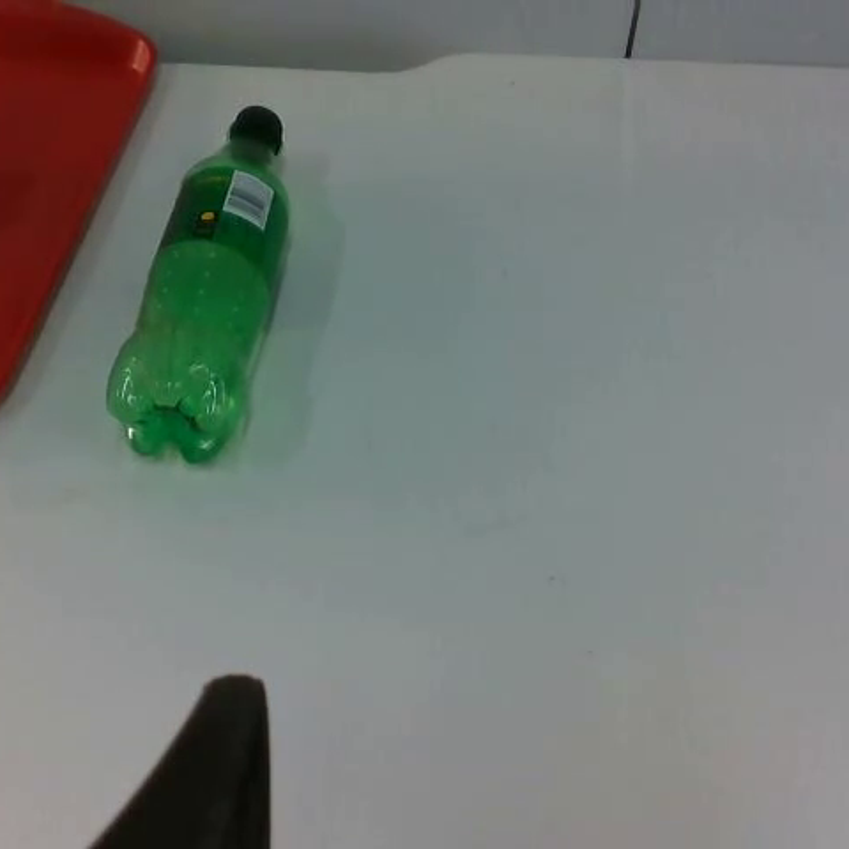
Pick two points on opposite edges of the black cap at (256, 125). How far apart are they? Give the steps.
Actual span ≈ 2.8 cm
Edge pixels: (235, 119), (282, 134)
Span in the image = √((282 - 235)² + (134 - 119)²) = 49 px
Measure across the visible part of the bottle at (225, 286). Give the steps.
Actual span ≈ 6.2 cm
Edge pixels: (151, 268), (273, 298)
Span in the image = √((273 - 151)² + (298 - 268)²) = 126 px
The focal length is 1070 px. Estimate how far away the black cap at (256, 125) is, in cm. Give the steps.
Depth = focal length · actual span / span in the image = 1070 · 2.8 / 49 = 61.1 cm
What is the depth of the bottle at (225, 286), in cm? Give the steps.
Depth = focal length · actual span / span in the image = 1070 · 6.2 / 126 = 52.7 cm
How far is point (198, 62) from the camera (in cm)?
76.2
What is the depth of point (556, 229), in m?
0.610
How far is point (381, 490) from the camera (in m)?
0.494
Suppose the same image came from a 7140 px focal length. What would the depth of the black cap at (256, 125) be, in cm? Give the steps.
Depth = focal length · actual span / span in the image = 7140 · 2.8 / 49 = 408.0 cm
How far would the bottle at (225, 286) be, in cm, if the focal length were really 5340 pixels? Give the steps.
Depth = focal length · actual span / span in the image = 5340 · 6.2 / 126 = 262.8 cm
